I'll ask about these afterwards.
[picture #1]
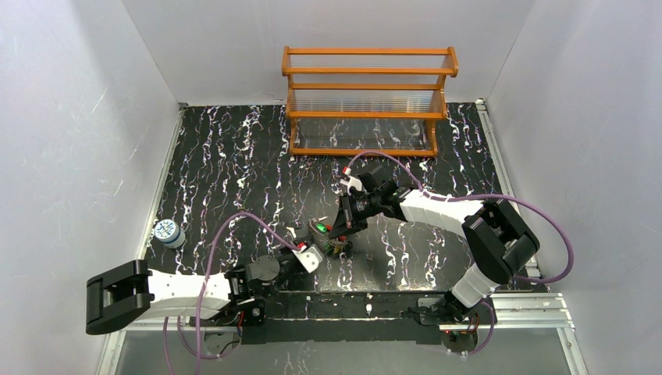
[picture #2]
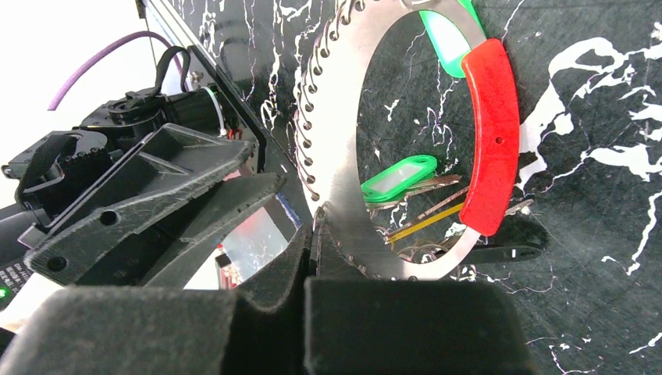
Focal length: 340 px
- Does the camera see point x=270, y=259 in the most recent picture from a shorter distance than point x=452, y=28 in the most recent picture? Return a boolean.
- False
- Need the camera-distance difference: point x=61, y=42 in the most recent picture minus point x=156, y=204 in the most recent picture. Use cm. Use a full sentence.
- How much farther point x=61, y=42 in the most recent picture is than point x=156, y=204 in the most recent picture from the camera: 37.4 cm.
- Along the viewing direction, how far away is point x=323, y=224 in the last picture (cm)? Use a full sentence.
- The z-distance from the camera to point x=323, y=224 in the last picture is 14.1 cm.
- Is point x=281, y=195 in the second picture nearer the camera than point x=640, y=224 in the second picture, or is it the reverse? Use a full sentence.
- Of point x=640, y=224 in the second picture and point x=281, y=195 in the second picture, the one nearer the lens is point x=640, y=224 in the second picture.
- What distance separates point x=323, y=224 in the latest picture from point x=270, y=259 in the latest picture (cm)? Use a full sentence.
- From point x=323, y=224 in the latest picture to point x=270, y=259 in the latest picture it is 40.4 cm.
